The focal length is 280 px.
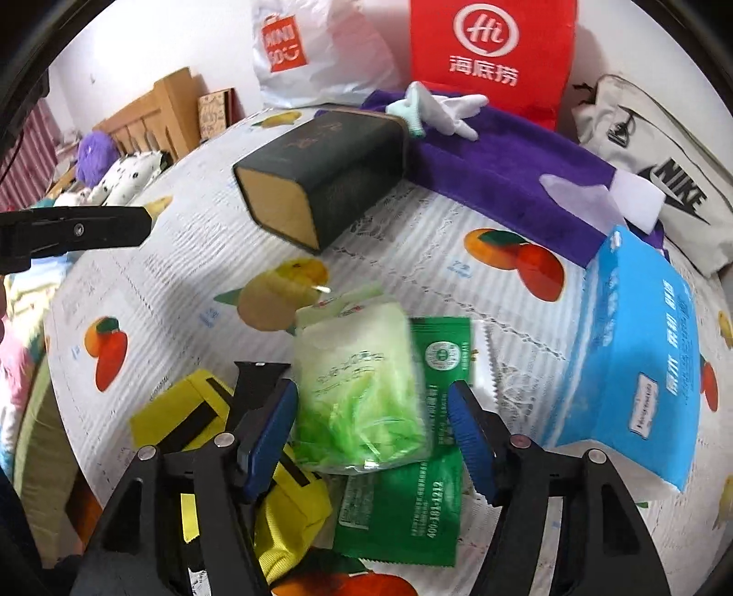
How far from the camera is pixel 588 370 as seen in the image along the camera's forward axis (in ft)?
0.357

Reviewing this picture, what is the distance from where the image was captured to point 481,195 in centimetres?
20.3

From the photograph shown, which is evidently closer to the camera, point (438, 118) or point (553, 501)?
point (553, 501)

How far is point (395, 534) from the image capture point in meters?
0.097

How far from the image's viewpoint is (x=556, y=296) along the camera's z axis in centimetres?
17.1

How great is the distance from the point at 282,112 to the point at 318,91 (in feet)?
0.281

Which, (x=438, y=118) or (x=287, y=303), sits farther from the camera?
(x=438, y=118)

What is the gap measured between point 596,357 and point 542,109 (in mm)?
351

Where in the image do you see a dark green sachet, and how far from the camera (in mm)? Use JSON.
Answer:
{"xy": [403, 504], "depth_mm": 104}

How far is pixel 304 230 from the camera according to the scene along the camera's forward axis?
17.7cm

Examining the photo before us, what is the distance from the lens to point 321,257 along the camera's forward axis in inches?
7.59

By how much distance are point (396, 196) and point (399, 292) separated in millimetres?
100

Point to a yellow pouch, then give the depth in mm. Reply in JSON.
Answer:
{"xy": [183, 413], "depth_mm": 113}

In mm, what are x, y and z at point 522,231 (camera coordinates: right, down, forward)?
(121, -66, 200)

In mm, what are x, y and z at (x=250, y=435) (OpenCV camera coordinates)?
(-37, 38, 75)

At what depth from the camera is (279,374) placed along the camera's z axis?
0.462ft

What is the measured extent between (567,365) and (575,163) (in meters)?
0.292

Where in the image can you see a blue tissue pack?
[637, 358]

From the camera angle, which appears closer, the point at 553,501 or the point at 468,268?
the point at 553,501

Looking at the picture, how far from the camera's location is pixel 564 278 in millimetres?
178

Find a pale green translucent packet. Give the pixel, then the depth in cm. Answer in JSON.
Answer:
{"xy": [358, 381], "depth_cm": 11.1}
